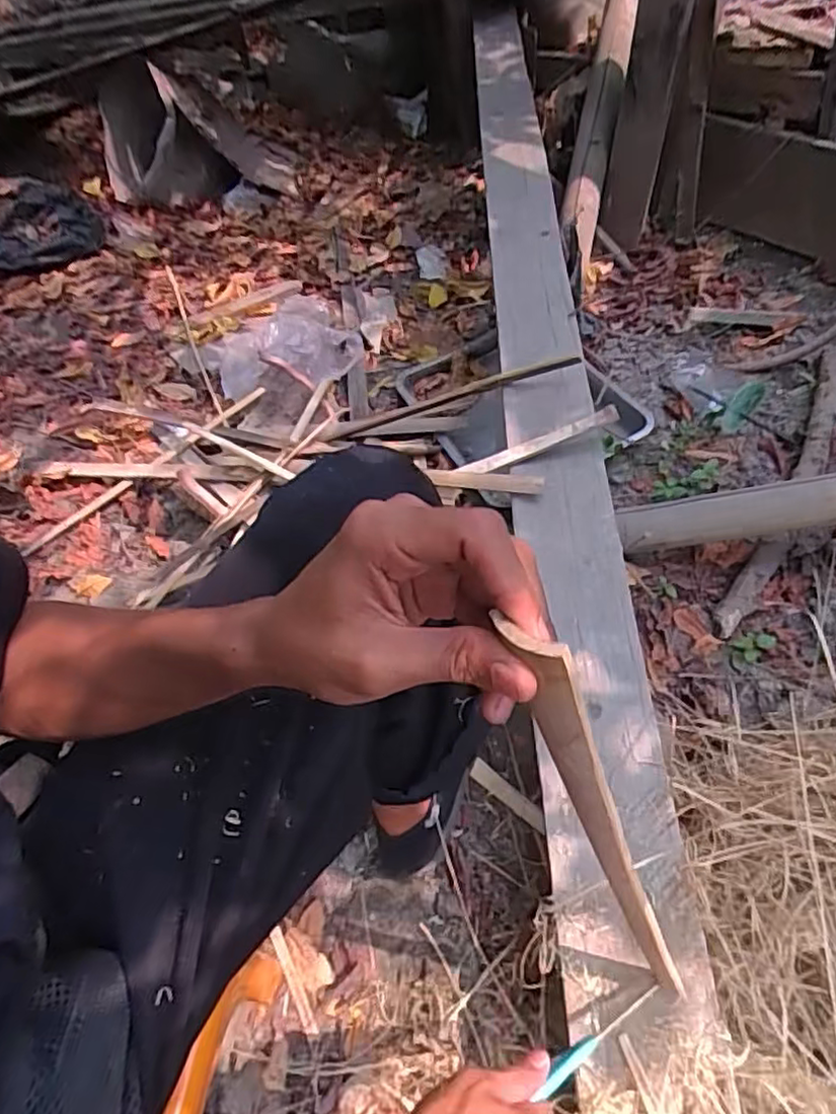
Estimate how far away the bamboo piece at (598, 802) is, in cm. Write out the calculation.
Opposite edges: (521, 629), (682, 995)
Actual size ~ 19.9 cm
Size in pixels = sqrt((682 - 521)**2 + (995 - 629)**2) = 400 px
Focal length ~ 670 px
Distance from the camera = focal length * actual size / size in pixels = 670 * 19.9 / 400 = 33.3 cm
